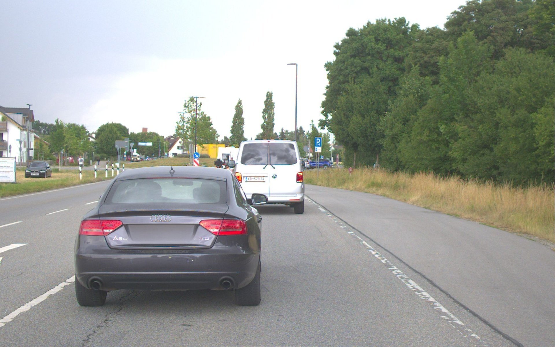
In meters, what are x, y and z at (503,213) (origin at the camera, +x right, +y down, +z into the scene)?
(6.07, 1.16, 26.37)

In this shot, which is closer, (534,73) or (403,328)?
(403,328)

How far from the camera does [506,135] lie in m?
43.4

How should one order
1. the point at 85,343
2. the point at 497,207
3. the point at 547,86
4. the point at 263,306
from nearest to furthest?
the point at 85,343 < the point at 263,306 < the point at 497,207 < the point at 547,86

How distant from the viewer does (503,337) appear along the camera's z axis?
27.4 ft

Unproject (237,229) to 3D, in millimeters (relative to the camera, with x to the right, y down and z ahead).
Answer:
(-350, 536, 9039)

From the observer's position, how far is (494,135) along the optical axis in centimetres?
4366

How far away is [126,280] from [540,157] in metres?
30.8

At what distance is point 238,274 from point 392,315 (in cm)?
158

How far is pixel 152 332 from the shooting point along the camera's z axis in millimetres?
8536

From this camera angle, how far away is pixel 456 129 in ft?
154

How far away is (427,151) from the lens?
52.0 metres

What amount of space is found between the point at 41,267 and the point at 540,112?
28997mm

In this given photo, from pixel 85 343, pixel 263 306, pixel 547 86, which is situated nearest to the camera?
pixel 85 343

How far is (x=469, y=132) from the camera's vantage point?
44.6m

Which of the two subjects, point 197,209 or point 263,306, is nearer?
point 197,209

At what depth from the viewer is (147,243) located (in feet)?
29.2

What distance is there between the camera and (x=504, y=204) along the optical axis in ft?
88.5

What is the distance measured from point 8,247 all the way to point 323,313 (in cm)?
882

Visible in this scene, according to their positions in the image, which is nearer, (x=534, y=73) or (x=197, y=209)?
(x=197, y=209)

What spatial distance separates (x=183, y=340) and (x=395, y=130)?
52636 mm

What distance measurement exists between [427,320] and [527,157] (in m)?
30.1

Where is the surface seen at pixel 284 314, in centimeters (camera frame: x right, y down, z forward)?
(8, 138, 955)
